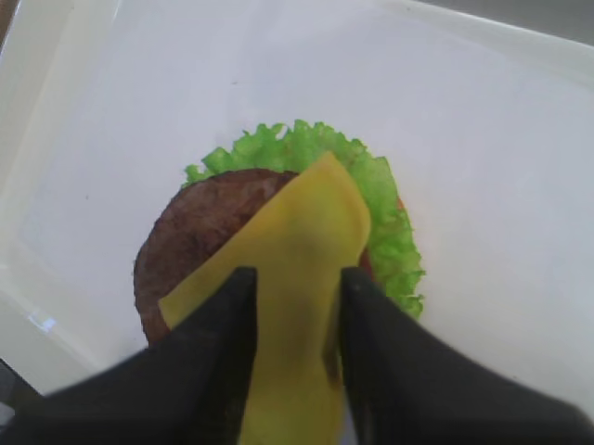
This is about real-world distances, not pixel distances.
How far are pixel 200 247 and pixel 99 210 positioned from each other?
106 millimetres

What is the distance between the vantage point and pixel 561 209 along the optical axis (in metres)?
0.167

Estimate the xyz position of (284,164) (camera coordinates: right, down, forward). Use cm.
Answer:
(-0.6, -1.8, 18.6)

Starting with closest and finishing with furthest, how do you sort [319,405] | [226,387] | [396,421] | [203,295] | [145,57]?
1. [396,421]
2. [226,387]
3. [319,405]
4. [203,295]
5. [145,57]

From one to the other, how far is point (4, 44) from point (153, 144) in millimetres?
106

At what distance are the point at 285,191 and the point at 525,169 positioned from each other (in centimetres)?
9.2

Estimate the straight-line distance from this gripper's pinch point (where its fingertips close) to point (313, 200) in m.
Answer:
0.043

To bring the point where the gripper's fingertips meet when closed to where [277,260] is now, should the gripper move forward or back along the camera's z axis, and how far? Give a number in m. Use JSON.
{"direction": "forward", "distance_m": 0.026}

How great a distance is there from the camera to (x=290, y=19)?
0.217 meters

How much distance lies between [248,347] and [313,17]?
16.2 centimetres

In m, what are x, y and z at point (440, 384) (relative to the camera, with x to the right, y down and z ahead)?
(0.020, 0.025, 0.064)

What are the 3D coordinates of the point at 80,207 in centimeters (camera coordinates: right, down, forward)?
(-12.5, -0.1, 25.9)

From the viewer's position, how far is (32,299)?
26.9cm

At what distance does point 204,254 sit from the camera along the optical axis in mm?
176

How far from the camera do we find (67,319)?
0.257m

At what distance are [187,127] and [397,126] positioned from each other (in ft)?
0.357

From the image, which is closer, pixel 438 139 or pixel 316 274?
pixel 316 274

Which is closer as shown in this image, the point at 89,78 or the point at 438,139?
the point at 438,139

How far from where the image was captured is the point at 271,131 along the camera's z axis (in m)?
0.189

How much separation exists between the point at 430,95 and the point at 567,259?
81mm

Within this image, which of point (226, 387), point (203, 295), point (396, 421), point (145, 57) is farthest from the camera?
point (145, 57)

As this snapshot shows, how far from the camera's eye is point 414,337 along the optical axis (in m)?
0.081

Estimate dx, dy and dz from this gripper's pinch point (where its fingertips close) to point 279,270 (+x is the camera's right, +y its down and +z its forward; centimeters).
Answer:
(-0.6, -0.5, 2.5)

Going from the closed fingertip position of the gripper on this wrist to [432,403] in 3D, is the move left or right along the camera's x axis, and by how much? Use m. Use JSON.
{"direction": "right", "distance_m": 0.017}

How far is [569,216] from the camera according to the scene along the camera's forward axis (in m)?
0.166

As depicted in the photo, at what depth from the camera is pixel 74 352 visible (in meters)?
0.252
